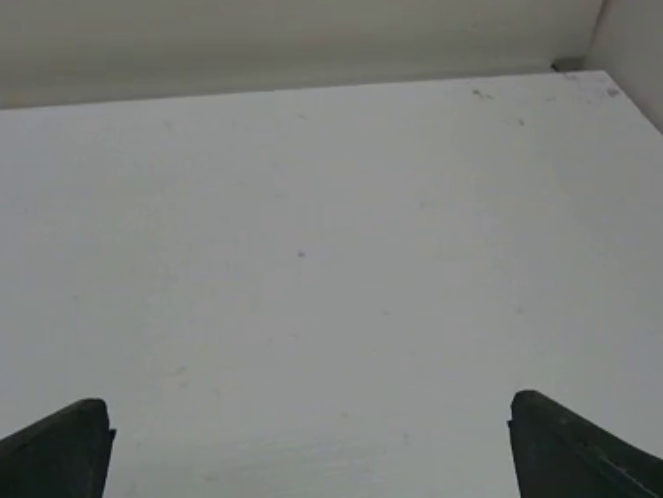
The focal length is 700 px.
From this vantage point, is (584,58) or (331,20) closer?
(331,20)

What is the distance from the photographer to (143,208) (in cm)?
40.5

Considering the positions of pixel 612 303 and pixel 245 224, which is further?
pixel 245 224

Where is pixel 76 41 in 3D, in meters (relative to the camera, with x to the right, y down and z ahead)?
(-0.176, -0.142, 0.494)

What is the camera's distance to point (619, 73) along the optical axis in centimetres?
54.4

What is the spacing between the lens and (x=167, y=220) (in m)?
0.398

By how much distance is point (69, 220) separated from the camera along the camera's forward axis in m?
0.395

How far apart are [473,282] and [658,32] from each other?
10.21 inches

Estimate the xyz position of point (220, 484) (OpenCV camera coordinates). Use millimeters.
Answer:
(-45, 96, 276)

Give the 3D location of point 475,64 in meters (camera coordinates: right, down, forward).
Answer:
(0.115, -0.146, 0.569)

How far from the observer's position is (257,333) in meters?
0.338

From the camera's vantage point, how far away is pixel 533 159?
18.10 inches

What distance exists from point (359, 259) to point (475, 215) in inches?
3.21

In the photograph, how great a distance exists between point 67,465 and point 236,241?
269 mm

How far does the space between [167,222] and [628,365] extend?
0.256 m

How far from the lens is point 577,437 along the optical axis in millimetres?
109

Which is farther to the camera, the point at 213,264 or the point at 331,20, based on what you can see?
the point at 331,20

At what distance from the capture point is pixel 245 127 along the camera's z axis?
1.551 ft

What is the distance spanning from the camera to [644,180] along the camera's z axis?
0.448m

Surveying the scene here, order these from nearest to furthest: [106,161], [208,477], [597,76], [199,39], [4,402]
[208,477] → [4,402] → [106,161] → [199,39] → [597,76]

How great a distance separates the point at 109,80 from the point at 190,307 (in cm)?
24.3

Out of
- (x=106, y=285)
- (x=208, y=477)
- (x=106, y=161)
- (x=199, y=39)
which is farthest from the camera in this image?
(x=199, y=39)

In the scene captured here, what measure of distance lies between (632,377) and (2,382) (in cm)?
29.4
